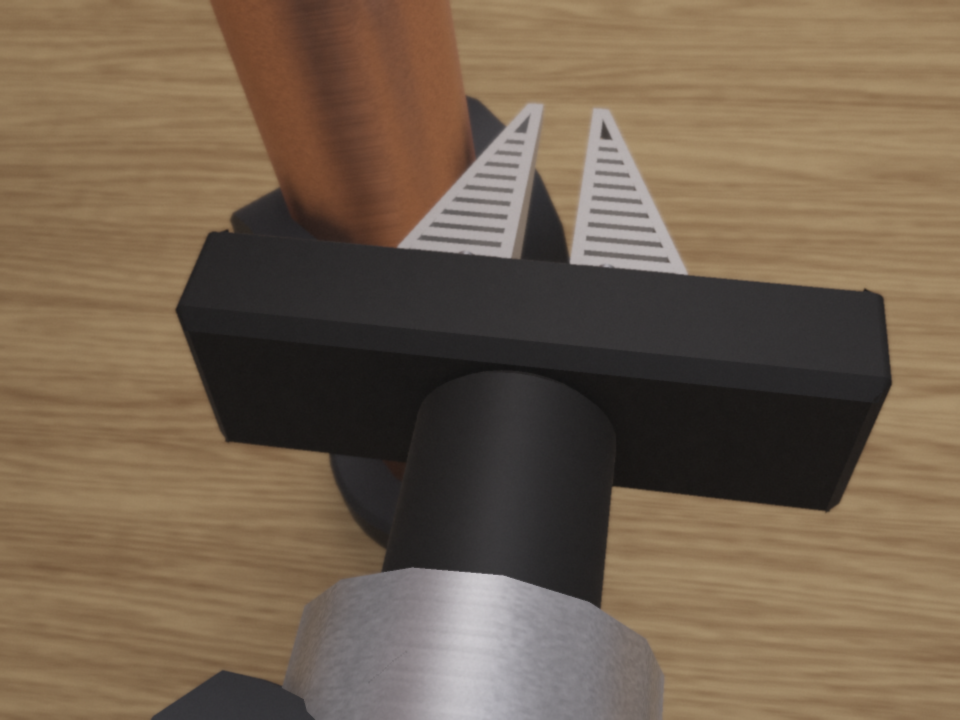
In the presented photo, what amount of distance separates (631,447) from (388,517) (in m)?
0.317

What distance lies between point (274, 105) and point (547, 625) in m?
0.220

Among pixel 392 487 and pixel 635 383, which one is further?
pixel 392 487

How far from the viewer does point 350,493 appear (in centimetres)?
56.9

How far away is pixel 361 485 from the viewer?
1.871 feet

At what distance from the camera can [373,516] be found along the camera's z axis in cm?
56.0

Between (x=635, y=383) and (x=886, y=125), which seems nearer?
(x=635, y=383)

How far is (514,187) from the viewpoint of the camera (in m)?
0.298

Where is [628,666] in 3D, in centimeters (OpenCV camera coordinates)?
(2.7, 5.5, 19.7)

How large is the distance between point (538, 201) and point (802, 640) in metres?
0.265

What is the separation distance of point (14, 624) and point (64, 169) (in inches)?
13.32

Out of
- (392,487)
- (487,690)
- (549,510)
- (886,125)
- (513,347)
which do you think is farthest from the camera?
(886,125)

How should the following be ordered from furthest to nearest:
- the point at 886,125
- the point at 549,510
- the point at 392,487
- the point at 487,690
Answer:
the point at 886,125 → the point at 392,487 → the point at 549,510 → the point at 487,690

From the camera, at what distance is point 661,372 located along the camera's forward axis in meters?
0.237

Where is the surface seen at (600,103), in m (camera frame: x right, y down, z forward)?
(0.083, -0.178, 0.757)

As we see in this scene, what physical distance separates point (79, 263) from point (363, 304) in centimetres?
53.5

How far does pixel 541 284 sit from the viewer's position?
9.85 inches

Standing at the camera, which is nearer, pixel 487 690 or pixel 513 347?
pixel 487 690

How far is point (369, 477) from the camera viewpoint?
1.878 ft

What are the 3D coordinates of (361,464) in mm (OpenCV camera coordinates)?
(-63, 55, 577)

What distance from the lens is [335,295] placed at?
250 millimetres

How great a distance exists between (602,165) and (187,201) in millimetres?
501

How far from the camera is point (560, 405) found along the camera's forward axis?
236 millimetres
